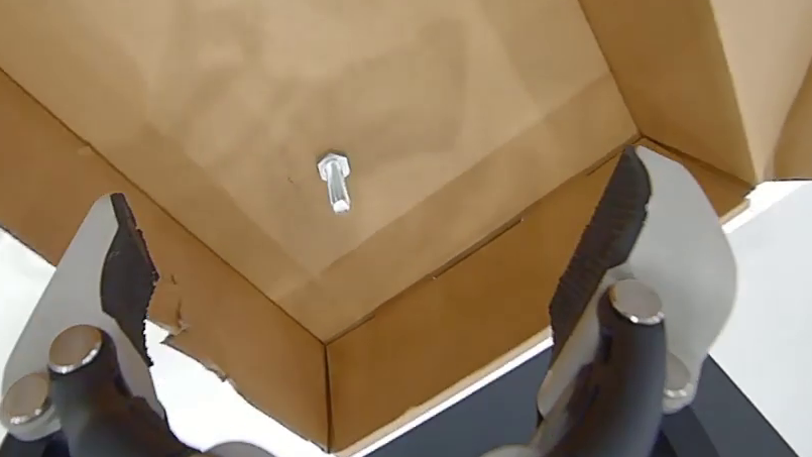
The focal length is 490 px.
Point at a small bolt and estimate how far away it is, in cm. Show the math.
Pixel: (336, 186)
Opposite edges: (333, 151), (335, 213)
Apparent span = sqrt((335 - 333)^2 + (213 - 151)^2) = 62 px
Real span: about 3.0 cm
Depth = focal length * real span / apparent span = 490 * 3.0 / 62 = 23.7 cm
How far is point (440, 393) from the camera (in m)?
0.208
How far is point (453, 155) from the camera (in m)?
0.232
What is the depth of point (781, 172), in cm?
17.9
